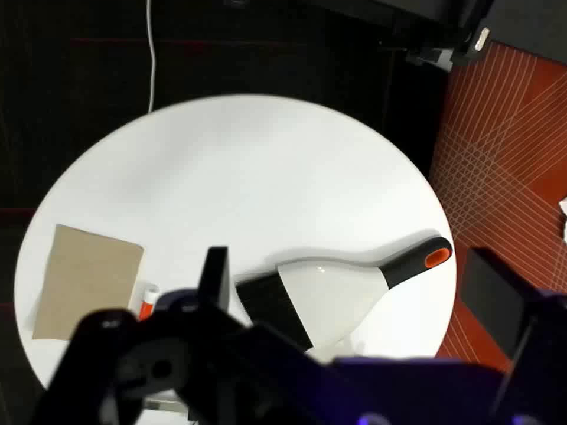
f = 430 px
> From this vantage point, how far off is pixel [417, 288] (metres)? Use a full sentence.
Pixel [417, 288] appears at a camera distance of 0.626 metres.
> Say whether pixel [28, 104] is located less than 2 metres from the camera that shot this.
Yep
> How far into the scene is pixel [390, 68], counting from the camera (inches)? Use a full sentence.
Seen from the camera, pixel [390, 68] lies at a depth of 47.1 inches.
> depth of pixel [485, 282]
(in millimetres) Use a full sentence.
Pixel [485, 282] has a depth from the camera of 146 millimetres.
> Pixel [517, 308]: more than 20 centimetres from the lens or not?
Nope
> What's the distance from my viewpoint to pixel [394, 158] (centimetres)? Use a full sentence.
Pixel [394, 158] has a depth from the camera of 54.7 centimetres.
